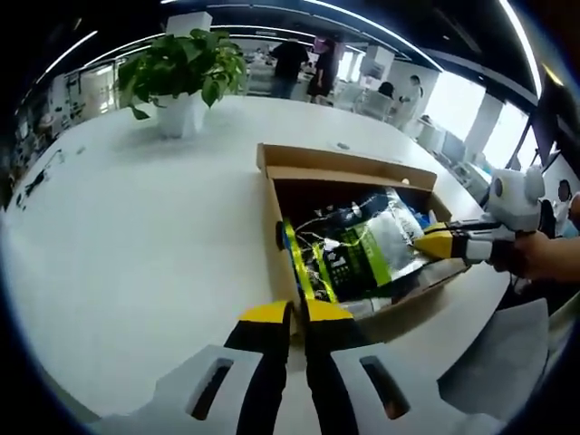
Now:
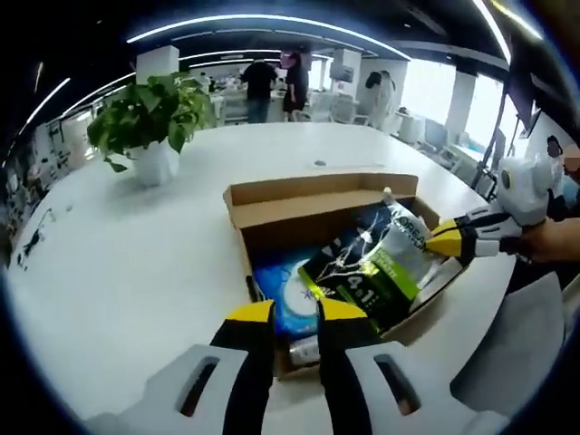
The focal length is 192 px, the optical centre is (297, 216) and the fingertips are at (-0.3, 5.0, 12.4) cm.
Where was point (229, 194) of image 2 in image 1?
[262, 151]
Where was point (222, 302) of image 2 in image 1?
[239, 257]
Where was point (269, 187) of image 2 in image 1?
[300, 153]
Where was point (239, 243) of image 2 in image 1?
[268, 194]
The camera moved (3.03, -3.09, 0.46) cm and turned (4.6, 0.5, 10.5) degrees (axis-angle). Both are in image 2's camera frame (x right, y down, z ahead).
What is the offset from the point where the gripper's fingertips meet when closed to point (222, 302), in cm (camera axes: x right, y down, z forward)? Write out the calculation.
In image 1: (239, 257)
Lens distortion: too large to triangulate
Depth by eye ≈ 21.8 cm
Right of the camera ≈ -9.7 cm
Down from the camera ≈ 11.2 cm
Offset = (right, down, depth) - fingertips = (-9.7, 11.2, 21.8) - (-0.3, 5.0, 12.4) = (-9.4, 6.2, 9.4) cm
Between the fingers? no
